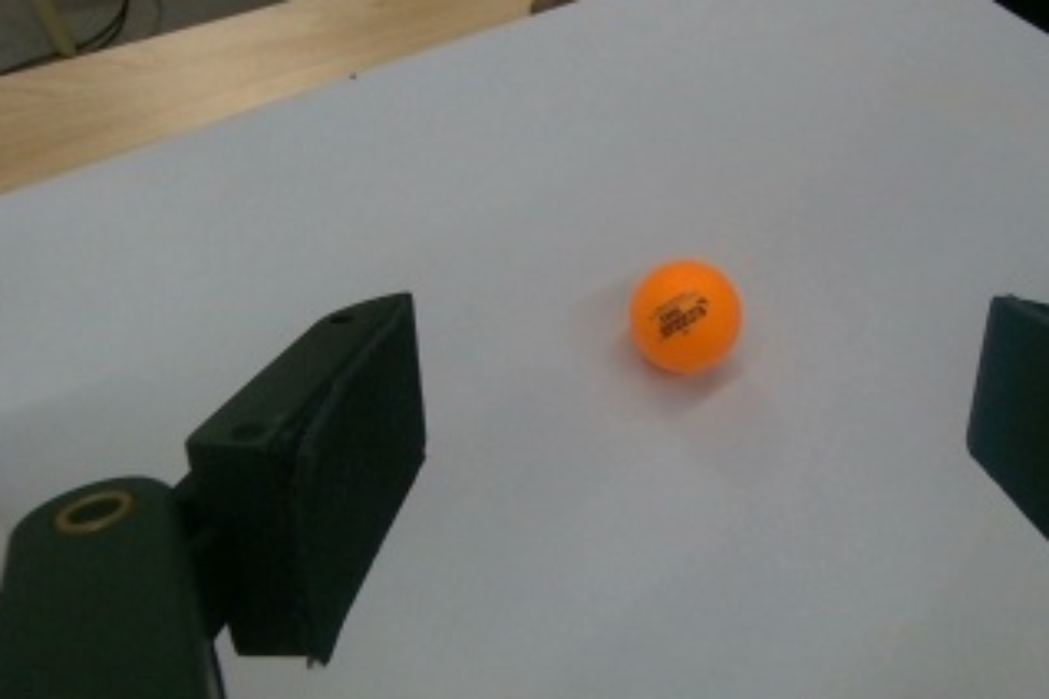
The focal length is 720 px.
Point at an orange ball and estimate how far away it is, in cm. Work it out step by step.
Pixel: (684, 311)
Opposite edges: (631, 316), (740, 316)
Span in the image = 740 - 631 = 109 px
True span ≈ 3.7 cm
Depth = focal length * true span / span in the image = 720 * 3.7 / 109 = 24.4 cm
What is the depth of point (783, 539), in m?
0.237
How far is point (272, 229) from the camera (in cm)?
28.0
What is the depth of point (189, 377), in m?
0.239
